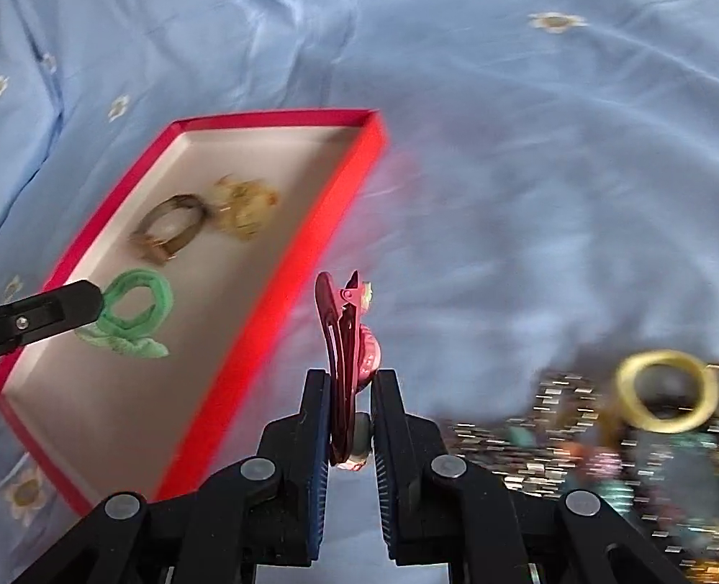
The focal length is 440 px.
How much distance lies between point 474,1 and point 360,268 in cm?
28.5

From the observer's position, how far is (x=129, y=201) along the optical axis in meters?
0.334

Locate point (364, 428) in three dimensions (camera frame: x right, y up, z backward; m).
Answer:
(0.001, -0.035, -0.111)

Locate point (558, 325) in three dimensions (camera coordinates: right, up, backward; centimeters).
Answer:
(8.2, -1.5, -17.1)

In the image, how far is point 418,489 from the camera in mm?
78

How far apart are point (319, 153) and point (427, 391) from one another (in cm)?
18.8

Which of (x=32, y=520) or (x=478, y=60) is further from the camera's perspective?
(x=478, y=60)

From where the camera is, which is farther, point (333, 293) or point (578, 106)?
point (578, 106)

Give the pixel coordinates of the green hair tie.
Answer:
[136, 308]

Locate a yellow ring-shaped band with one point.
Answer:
(666, 390)

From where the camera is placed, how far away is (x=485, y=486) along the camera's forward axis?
0.245 feet

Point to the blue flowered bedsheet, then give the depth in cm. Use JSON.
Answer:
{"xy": [553, 135], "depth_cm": 21.9}

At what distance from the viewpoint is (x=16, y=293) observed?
0.407 metres

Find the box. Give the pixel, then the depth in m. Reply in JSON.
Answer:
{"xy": [373, 135], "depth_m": 0.264}

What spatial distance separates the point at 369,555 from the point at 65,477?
178mm

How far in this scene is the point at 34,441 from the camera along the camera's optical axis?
214 millimetres

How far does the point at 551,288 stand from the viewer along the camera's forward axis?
7.13 inches

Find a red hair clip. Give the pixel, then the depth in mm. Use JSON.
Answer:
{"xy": [346, 344], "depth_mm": 123}

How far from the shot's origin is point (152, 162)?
1.141 feet

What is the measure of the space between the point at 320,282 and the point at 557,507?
3.75 inches

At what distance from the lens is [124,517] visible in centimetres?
6.3

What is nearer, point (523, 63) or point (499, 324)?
point (499, 324)
